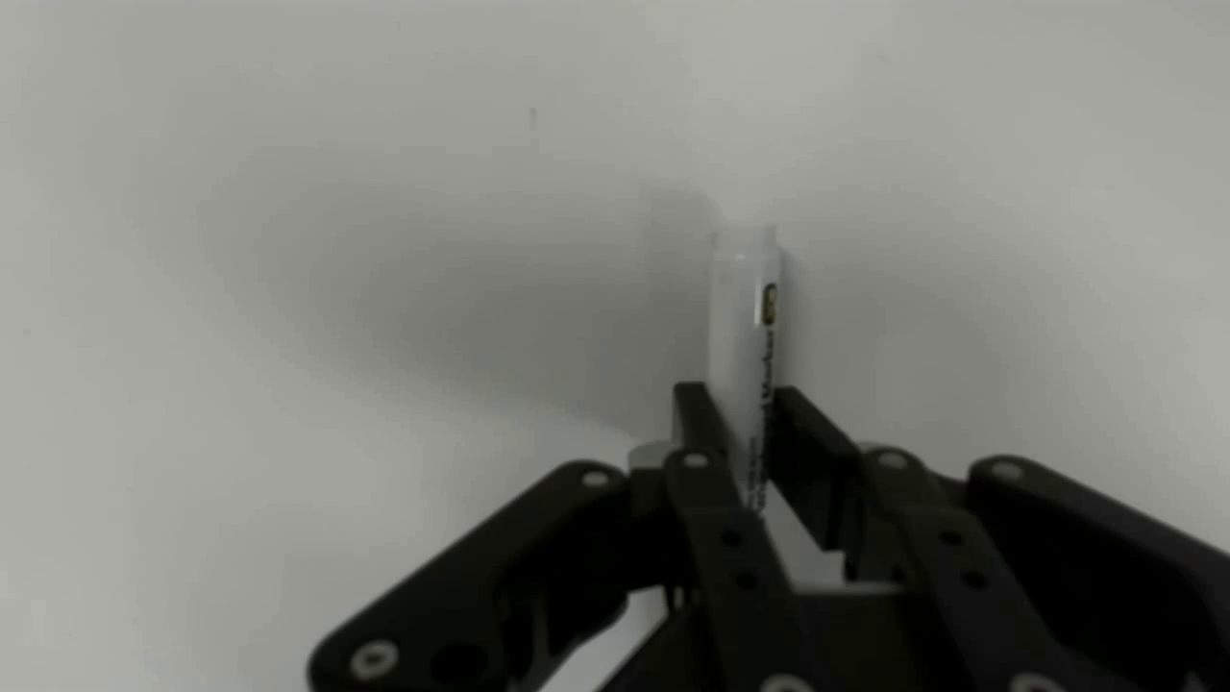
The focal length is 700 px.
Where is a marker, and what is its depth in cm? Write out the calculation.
Location: (745, 289)
Endpoints: (708, 365), (773, 369)
Span in pixels = √((773 − 708)² + (369 − 365)²) = 65 px
Actual span ≈ 1.5 cm
Depth = focal length × actual span / span in pixels = 700 × 1.5 / 65 = 16.2 cm
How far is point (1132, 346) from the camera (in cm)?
16.8
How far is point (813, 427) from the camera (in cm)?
14.4
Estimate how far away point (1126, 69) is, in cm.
15.5
